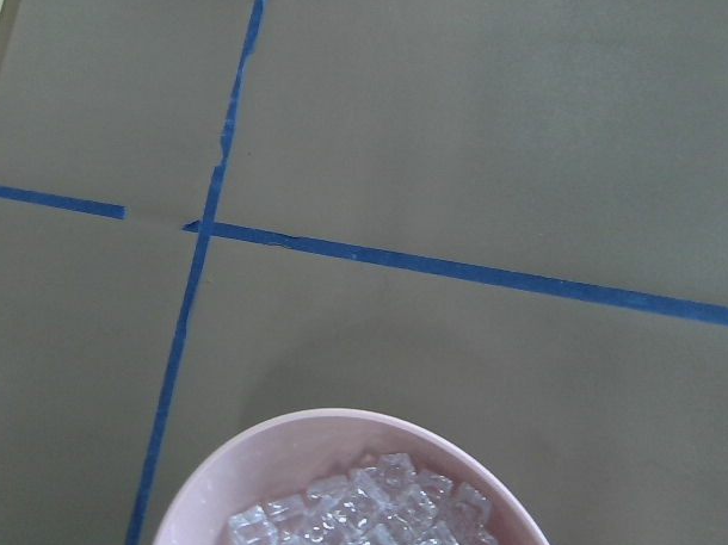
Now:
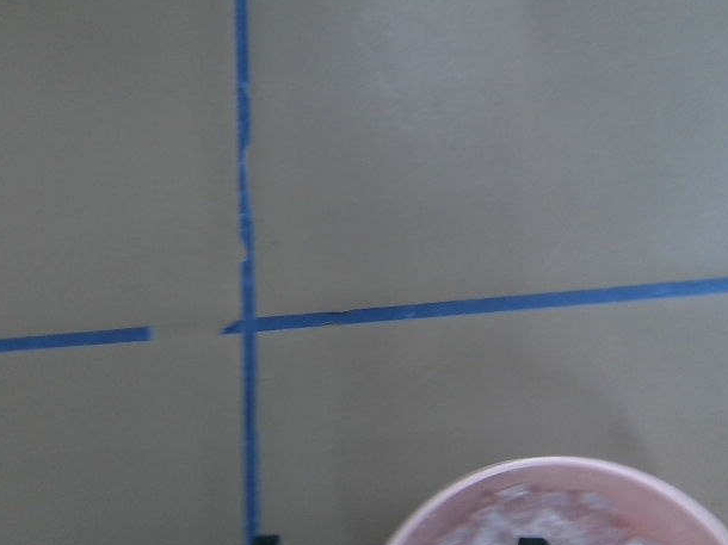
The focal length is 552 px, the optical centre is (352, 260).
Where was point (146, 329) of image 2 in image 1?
[121, 208]
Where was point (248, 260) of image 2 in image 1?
[221, 166]
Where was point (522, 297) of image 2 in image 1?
[473, 264]
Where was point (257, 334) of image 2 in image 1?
[210, 238]
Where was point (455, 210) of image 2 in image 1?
[430, 157]
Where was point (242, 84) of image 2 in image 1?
out of view
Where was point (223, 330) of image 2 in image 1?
[184, 227]
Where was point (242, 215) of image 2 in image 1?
[228, 121]
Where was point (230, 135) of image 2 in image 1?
[238, 41]
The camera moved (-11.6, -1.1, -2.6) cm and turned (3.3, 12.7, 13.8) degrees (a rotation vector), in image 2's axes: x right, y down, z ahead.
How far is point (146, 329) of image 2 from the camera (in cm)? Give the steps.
Same point in image 1: (121, 208)
Lens distortion: small
Without the rotation = (121, 208) rotated by (-3.3, -12.7, -13.8) degrees = (-42, 315)
Parallax in x = -42 - 146 = -188 px
Pixels from centre = -42 - 352 = -394 px
Depth = (focal length * move right - pixels from centre * move ahead) / parallax = (552 * (-11.6) - (-394) * (-2.6)) / (-188) = (-6403.2 - 1024.4) / (-188) = -7427.6 / (-188) = 39.5 cm
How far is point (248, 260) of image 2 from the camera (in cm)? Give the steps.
Same point in image 1: (221, 166)
Lens distortion: small
Without the rotation = (221, 166) rotated by (-3.3, -12.7, -13.8) degrees = (68, 244)
Parallax in x = 68 - 248 = -180 px
Pixels from centre = 68 - 352 = -284 px
Depth = (focal length * move right - pixels from centre * move ahead) / parallax = (552 * (-11.6) - (-284) * (-2.6)) / (-180) = (-6403.2 - 738.4) / (-180) = -7141.6 / (-180) = 39.7 cm
